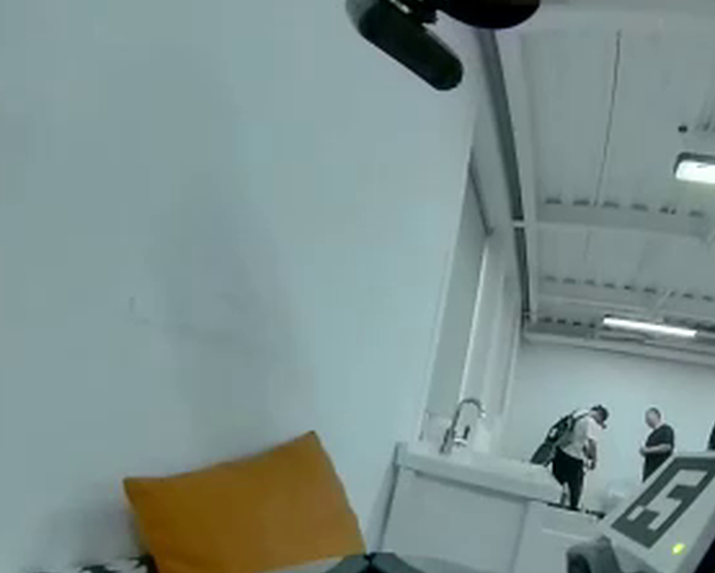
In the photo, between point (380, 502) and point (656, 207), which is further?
point (656, 207)

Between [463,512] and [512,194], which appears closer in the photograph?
[463,512]

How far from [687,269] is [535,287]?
1722 mm

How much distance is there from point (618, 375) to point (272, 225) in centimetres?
577.4

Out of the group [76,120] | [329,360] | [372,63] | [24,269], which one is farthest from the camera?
[372,63]

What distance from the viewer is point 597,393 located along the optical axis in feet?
15.616

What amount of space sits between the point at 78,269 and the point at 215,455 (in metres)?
0.322

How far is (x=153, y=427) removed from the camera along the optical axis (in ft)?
1.397

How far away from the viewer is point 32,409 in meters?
0.302

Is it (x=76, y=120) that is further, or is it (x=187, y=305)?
(x=187, y=305)

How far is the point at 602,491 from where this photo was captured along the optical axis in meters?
4.250

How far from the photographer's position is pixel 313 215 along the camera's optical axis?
72.8cm

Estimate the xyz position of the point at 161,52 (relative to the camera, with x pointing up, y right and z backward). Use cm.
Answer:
(29.2, -23.4, -42.5)

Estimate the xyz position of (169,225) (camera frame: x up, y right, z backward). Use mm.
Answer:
(79, -228, -454)

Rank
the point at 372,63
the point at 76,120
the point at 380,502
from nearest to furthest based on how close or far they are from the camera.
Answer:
the point at 76,120 < the point at 372,63 < the point at 380,502

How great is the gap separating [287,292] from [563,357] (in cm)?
557.6

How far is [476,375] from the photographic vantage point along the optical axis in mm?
2905

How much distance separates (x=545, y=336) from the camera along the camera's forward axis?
17.470 feet

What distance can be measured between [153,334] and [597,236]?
13.122 feet

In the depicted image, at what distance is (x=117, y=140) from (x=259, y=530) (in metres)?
0.477

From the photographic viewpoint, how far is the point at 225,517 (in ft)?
1.234

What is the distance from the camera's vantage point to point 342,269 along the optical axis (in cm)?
82.7

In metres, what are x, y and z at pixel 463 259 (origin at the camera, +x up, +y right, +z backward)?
(0.199, 0.729, -2.661)
